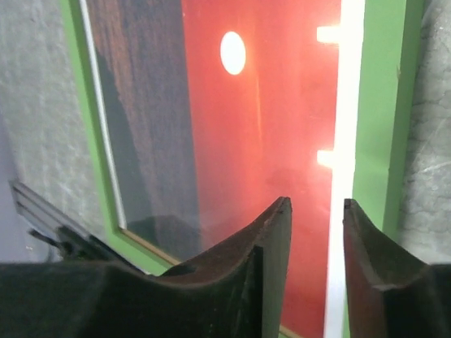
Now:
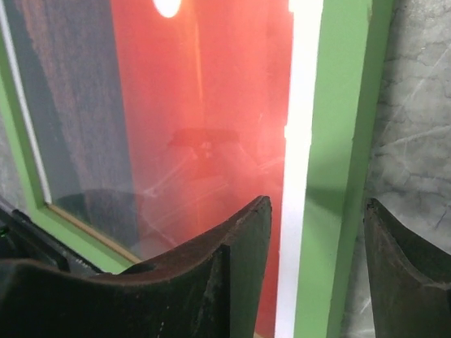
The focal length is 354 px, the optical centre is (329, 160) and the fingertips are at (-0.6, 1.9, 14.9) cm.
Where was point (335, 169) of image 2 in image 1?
[375, 193]
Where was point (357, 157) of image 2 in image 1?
[393, 182]
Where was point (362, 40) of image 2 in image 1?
[393, 91]
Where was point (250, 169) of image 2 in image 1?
[301, 196]
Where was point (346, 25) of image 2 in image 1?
[380, 80]
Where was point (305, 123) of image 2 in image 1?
[349, 155]
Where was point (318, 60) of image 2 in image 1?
[359, 107]
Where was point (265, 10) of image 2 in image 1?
[314, 68]
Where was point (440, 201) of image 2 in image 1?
out of view
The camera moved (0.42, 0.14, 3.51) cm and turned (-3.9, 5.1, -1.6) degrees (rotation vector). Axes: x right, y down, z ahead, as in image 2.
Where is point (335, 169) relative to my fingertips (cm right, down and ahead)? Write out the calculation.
Match in image 1: (375, 193)
Lens distortion: small
Corrected for the turn = (375, 193) rotated by (3.9, -5.1, 1.6) degrees = (343, 169)
Disparity in x = 343 - 335 = 8 px, too small to triangulate
Depth ≈ 15.4 cm
Right of the camera = (x - centre x) * depth / focal length = (335 - 329) * 15.4 / 354 = 0.3 cm
Down from the camera = (y - centre y) * depth / focal length = (169 - 160) * 15.4 / 354 = 0.4 cm
Offset = (right, down, depth) - fingertips = (0.3, 0.4, 15.4) - (-0.6, 1.9, 14.9) = (0.9, -1.5, 0.5) cm
Between the fingers? maybe
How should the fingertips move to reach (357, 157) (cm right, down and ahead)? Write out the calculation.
Match in image 1: (393, 182)
Lens distortion: small
Corrected for the turn = (393, 182) rotated by (3.9, -5.1, 1.6) degrees = (360, 159)
Disparity in x = 360 - 357 = 3 px, too small to triangulate
Depth ≈ 15.3 cm
Right of the camera = (x - centre x) * depth / focal length = (357 - 329) * 15.3 / 354 = 1.2 cm
Down from the camera = (y - centre y) * depth / focal length = (157 - 160) * 15.3 / 354 = -0.1 cm
Offset = (right, down, depth) - fingertips = (1.2, -0.1, 15.3) - (-0.6, 1.9, 14.9) = (1.8, -2.0, 0.4) cm
Between the fingers? no
